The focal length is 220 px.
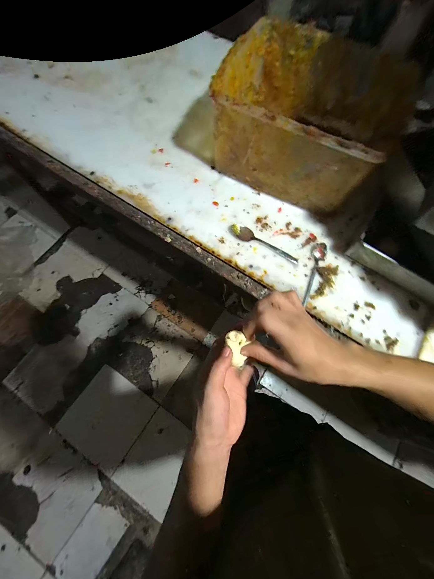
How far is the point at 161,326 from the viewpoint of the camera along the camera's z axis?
141.6cm

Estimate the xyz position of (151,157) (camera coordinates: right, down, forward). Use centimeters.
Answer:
(-18.2, -36.9, 62.3)

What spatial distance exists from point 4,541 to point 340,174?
208.2cm

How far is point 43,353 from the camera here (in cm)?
138.9

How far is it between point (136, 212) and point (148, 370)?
1050mm

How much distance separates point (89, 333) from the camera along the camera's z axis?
1.412m

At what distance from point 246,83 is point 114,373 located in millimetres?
1466

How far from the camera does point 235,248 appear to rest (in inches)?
20.89

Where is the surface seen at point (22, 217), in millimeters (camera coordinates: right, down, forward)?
(-1477, -544, 1700)

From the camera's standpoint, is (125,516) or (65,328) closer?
(125,516)

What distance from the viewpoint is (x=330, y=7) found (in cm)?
46.1

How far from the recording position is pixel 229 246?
1.750ft

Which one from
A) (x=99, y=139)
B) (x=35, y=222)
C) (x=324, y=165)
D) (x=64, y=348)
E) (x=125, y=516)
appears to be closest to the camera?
(x=324, y=165)

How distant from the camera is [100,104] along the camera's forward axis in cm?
68.6

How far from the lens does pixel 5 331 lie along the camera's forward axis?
1.475m

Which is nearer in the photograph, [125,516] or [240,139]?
[240,139]

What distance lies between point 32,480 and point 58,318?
0.860 meters

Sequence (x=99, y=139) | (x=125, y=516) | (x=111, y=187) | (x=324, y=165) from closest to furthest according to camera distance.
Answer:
(x=324, y=165) → (x=111, y=187) → (x=99, y=139) → (x=125, y=516)

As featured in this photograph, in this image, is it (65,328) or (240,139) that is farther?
(65,328)

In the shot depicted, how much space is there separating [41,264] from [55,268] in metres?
0.103

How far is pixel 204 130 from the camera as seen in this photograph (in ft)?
2.061

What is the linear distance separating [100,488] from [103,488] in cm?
3.1

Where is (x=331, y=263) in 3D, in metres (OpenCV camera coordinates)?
(0.269, -0.060, 0.525)
